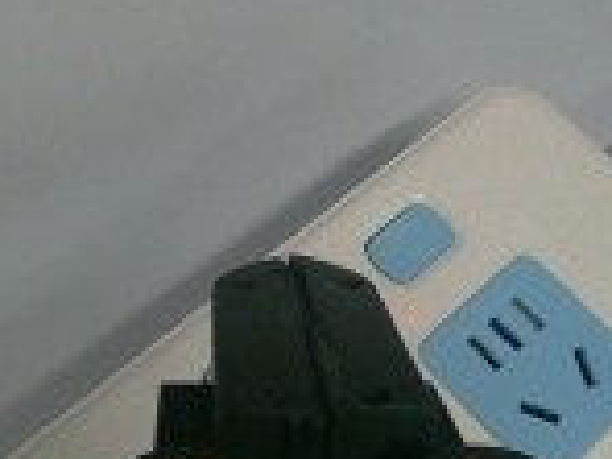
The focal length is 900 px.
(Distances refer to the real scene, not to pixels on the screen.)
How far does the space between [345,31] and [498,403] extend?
11.3cm

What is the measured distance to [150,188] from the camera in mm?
208

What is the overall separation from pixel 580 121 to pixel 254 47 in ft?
0.282

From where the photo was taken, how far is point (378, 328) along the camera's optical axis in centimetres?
9.5

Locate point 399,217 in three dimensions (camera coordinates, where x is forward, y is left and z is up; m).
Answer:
(0.182, -0.018, 0.002)

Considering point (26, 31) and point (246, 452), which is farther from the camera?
point (26, 31)

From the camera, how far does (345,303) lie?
103mm

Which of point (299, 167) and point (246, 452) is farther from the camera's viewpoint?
point (299, 167)

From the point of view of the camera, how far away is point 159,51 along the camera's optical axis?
8.88 inches

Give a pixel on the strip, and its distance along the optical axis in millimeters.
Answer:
[568,196], 193 millimeters

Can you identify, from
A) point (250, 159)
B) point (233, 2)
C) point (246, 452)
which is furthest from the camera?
point (233, 2)

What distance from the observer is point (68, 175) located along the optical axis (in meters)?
0.205

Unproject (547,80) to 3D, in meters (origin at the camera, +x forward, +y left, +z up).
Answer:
(0.245, -0.062, 0.039)

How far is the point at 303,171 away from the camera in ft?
0.715

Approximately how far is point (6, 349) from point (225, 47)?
95 mm

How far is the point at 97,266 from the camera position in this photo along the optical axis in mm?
196

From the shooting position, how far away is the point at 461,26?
9.77 inches

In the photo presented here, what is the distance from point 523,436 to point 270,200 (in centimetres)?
8.0
